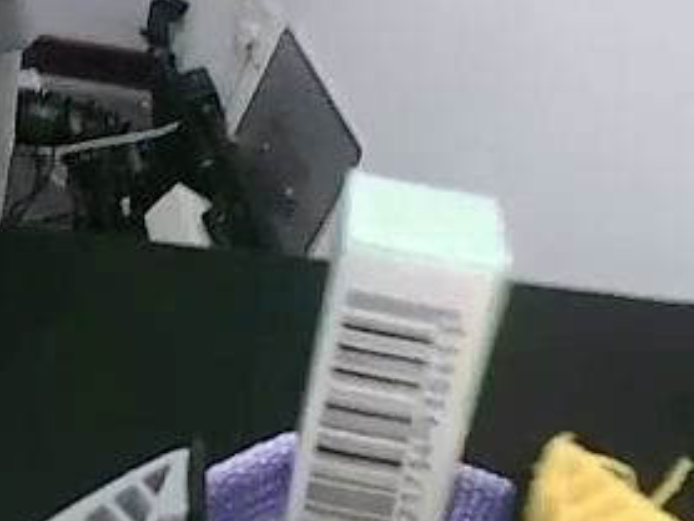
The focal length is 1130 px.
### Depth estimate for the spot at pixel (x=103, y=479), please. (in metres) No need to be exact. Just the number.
0.36

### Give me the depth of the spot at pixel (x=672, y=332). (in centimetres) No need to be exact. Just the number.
54

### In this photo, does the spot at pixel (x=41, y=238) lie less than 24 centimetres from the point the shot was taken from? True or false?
False.

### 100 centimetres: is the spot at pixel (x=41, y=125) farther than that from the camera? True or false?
True.

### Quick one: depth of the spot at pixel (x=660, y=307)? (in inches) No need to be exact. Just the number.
22

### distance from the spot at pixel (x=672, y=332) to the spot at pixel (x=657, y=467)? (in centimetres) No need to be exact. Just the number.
9

